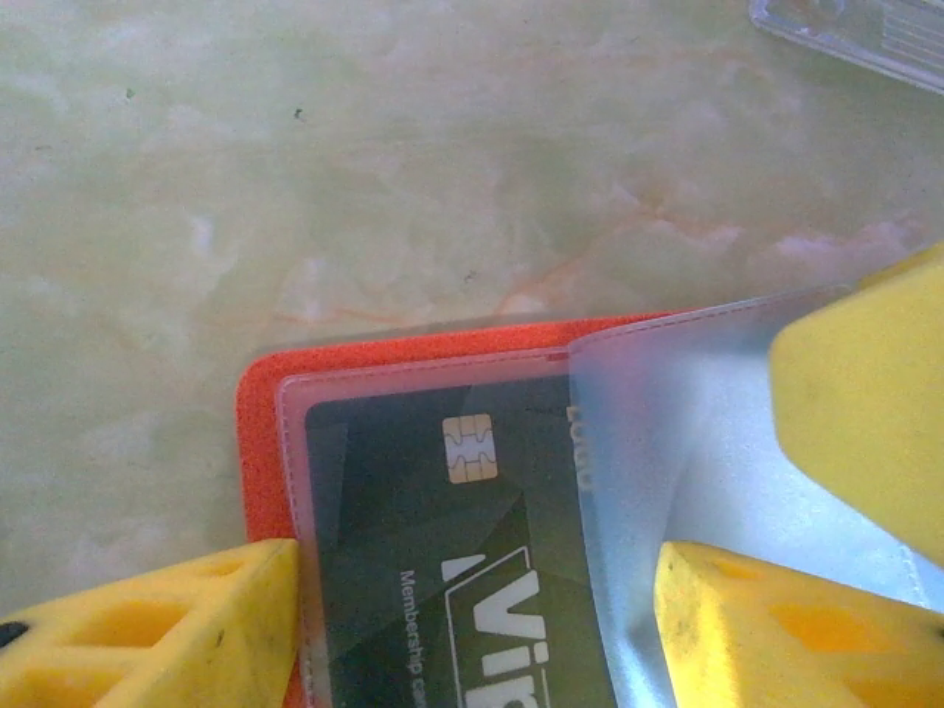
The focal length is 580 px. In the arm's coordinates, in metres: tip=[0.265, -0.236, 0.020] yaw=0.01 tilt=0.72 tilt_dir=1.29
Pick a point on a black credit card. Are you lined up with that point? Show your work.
Black credit card: at (457, 596)
Going straight down, the gripper lands at: (474, 532)
Offset right in the picture ≈ -0.002 m
Offset up in the picture ≈ -0.011 m
Picture right, in the arm's axes = (cos(yaw), sin(yaw)) = (cos(0.01), sin(0.01)) = (1.000, 0.010)
Picture up, in the arm's axes = (-sin(yaw), cos(yaw)) = (-0.010, 1.000)
Move = offset right · picture right + offset up · picture up = -0.002 · (1.000, 0.010) + (-0.011) · (-0.010, 1.000) = (-0.002, -0.011) m
Goal = tip + move = (0.265, -0.236) + (-0.002, -0.011) = (0.263, -0.247) m
Length of the move = √((-0.002)² + (-0.011)²) = 0.011 m
Lined up (within 0.02 m)? 0.011 < 0.02, so yes
